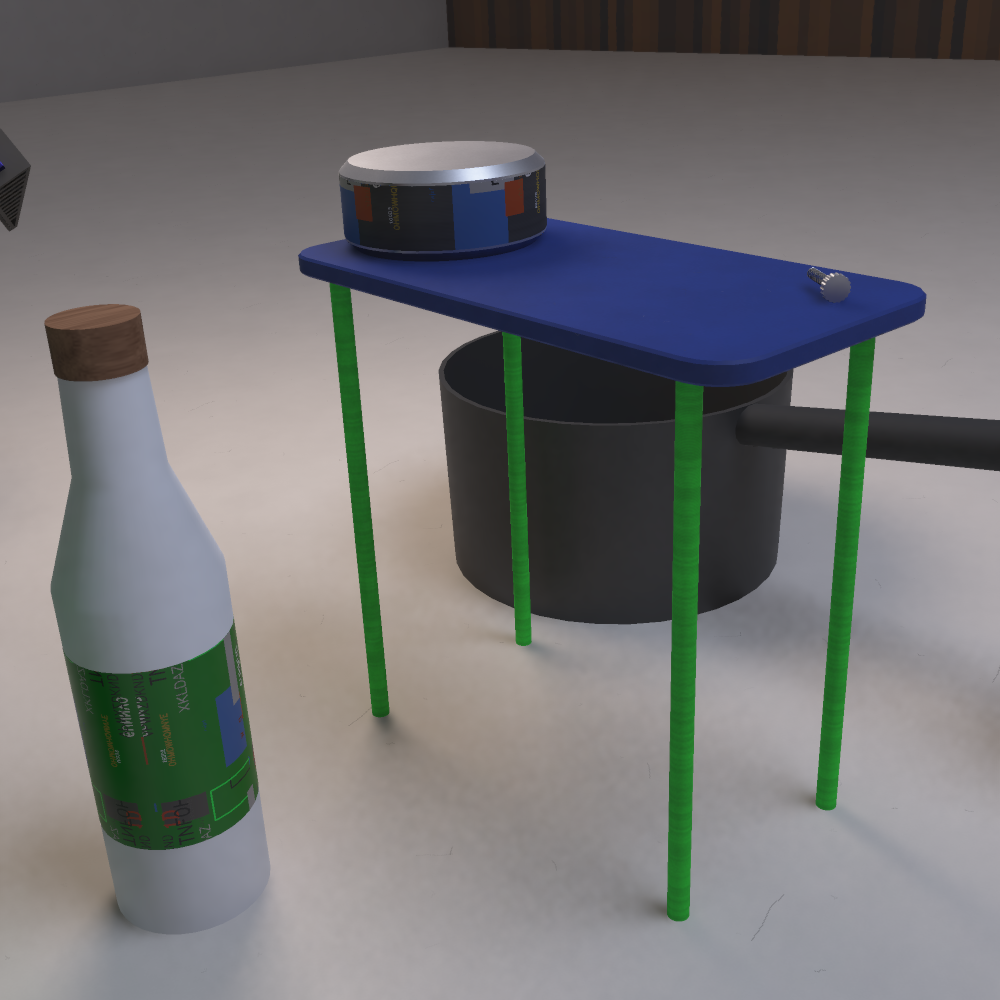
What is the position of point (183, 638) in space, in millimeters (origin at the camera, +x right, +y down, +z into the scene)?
(-108, 47, 423)

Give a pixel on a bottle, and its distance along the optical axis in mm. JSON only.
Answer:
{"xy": [150, 645], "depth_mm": 418}

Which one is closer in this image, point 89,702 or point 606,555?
point 89,702

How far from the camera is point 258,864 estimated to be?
0.481 metres

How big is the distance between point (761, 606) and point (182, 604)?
1.180ft

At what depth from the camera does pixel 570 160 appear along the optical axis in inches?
82.05

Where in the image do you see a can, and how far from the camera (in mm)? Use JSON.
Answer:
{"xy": [443, 200], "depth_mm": 476}

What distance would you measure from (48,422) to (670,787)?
0.719 m

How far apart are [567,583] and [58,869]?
0.286 meters

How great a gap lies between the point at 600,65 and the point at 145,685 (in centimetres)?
351.3

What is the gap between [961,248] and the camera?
1404 mm

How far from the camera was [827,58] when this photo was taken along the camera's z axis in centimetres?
354.7

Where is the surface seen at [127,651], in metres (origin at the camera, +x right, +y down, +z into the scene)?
(-0.125, 0.051, 0.417)

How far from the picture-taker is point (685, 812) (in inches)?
17.42

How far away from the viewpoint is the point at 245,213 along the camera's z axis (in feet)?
5.824

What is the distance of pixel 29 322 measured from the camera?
1.281 meters

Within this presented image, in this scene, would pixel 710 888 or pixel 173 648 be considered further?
pixel 710 888

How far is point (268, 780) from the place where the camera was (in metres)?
0.553

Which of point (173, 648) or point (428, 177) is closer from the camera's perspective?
point (173, 648)
